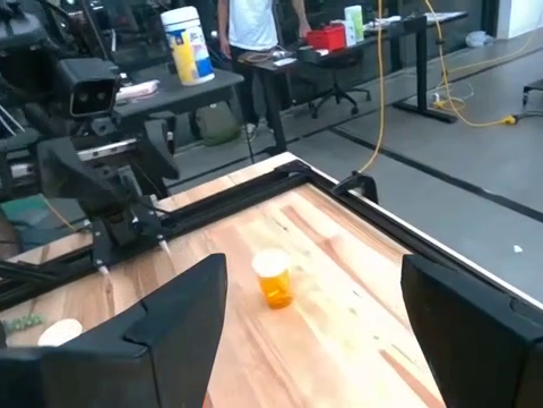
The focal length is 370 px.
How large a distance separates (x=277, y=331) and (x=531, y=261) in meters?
1.677

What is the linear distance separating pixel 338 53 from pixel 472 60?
9.592ft

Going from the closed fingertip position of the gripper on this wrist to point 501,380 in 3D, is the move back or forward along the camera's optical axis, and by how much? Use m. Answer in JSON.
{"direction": "back", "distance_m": 0.045}

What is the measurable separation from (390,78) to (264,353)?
4.580m

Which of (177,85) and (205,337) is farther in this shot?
(177,85)

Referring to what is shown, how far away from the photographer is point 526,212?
1.919 meters

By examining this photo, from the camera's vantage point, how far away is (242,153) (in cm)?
341.8

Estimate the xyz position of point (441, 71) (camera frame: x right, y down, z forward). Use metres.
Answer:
(1.974, -1.528, 4.162)

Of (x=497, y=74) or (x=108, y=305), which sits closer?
(x=108, y=305)

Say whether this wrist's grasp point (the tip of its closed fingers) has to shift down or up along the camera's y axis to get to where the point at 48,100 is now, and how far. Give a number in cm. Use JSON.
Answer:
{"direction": "up", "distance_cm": 12.7}

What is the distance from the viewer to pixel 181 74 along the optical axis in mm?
1173

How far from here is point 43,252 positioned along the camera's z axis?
743mm

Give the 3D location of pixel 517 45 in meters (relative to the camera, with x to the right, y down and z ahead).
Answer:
(3.155, -2.025, 4.549)

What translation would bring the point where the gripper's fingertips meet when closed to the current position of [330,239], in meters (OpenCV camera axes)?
(0.081, 0.038, 0.475)

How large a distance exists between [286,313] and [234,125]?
342.2 centimetres

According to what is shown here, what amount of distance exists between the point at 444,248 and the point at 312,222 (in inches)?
8.66

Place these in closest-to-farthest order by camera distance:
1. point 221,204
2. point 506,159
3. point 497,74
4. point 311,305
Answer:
point 311,305
point 221,204
point 506,159
point 497,74

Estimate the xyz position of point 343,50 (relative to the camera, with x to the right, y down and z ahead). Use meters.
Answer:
(0.478, -1.015, 2.409)

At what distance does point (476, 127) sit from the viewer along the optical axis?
9.642 feet

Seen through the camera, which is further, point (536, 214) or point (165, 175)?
point (536, 214)

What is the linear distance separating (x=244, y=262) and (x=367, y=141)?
278.8 centimetres

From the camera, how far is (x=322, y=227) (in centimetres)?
61.6

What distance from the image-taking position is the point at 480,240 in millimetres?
1823

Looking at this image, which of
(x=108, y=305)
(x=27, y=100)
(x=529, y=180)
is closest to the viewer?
(x=27, y=100)

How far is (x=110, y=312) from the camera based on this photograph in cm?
54.9

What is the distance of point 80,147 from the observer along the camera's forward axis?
0.372 metres

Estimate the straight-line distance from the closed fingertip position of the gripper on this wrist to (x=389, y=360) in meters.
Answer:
0.330
